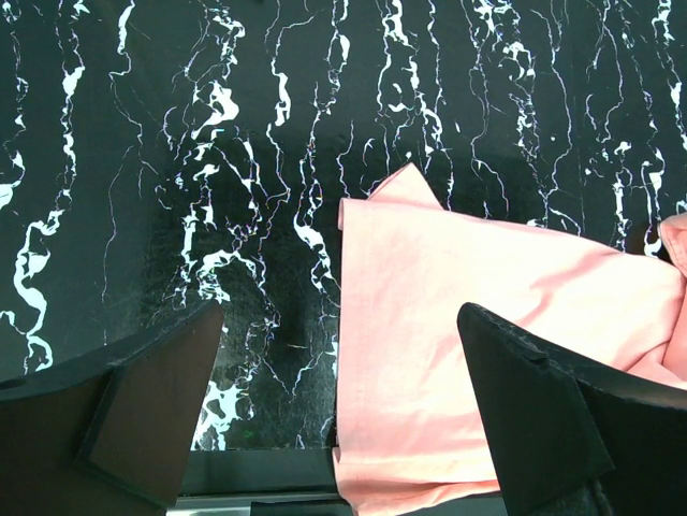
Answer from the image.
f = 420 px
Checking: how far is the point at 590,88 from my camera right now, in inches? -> 17.2 inches
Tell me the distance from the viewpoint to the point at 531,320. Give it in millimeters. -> 371 millimeters
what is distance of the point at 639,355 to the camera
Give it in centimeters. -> 37.8 centimeters
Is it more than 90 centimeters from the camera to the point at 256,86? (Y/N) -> N
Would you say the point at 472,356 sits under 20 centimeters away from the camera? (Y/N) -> Y
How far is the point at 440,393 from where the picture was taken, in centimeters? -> 35.8 centimeters
